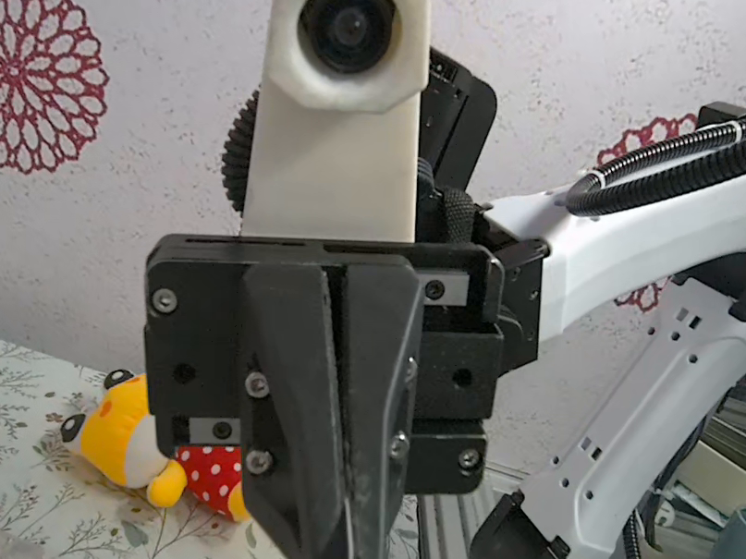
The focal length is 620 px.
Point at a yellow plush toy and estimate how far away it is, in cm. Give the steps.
Location: (114, 433)
Endpoints: (99, 407), (246, 518)
Apparent size = √((246 - 99)² + (518 - 407)²) = 184 px
True size ≈ 15.8 cm
Depth = focal length × true size / apparent size = 620 × 15.8 / 184 = 53.2 cm
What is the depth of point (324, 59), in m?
0.138
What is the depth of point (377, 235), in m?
0.175
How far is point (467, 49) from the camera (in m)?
0.632
